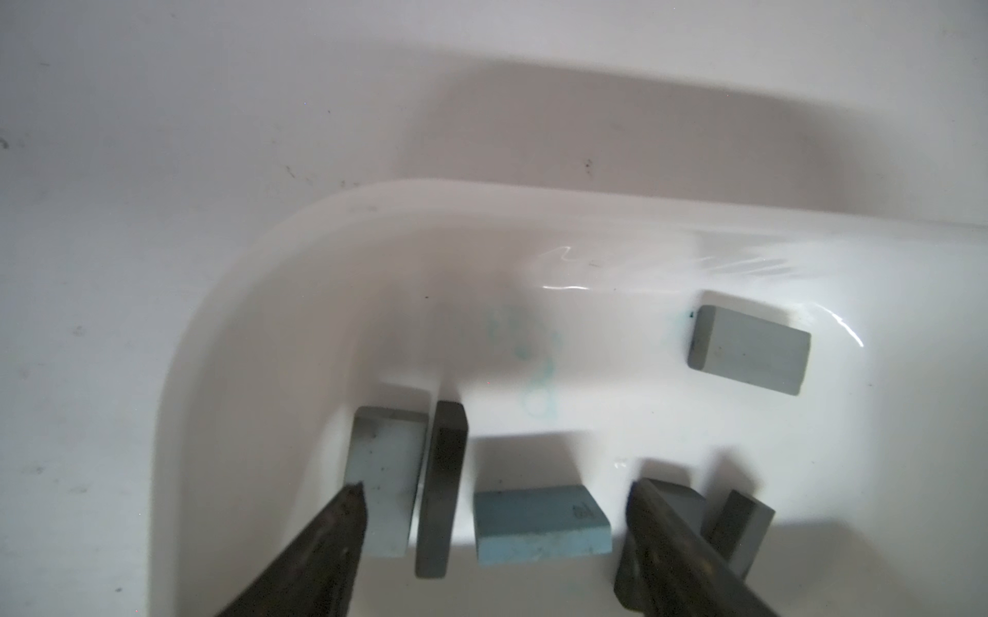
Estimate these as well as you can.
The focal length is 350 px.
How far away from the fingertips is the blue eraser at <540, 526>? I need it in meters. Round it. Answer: 0.03m.
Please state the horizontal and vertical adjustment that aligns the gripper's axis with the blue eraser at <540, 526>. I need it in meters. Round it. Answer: Right by 0.02m / down by 0.03m.
